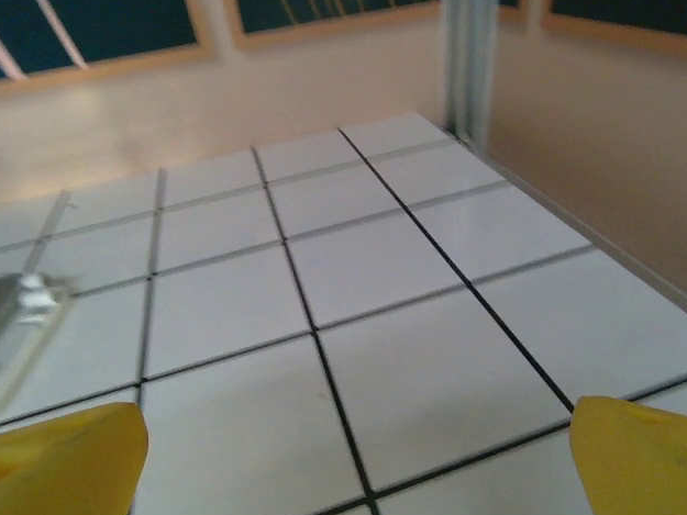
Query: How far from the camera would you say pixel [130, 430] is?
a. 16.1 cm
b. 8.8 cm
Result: b
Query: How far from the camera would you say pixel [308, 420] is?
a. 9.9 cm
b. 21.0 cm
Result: b
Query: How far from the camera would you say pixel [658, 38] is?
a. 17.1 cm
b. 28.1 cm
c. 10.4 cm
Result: b
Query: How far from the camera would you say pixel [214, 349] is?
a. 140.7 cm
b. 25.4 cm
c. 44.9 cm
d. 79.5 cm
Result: b
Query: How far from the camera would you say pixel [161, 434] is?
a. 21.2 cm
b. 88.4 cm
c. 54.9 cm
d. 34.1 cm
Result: a
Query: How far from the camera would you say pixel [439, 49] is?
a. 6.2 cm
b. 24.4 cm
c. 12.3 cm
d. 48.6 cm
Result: d
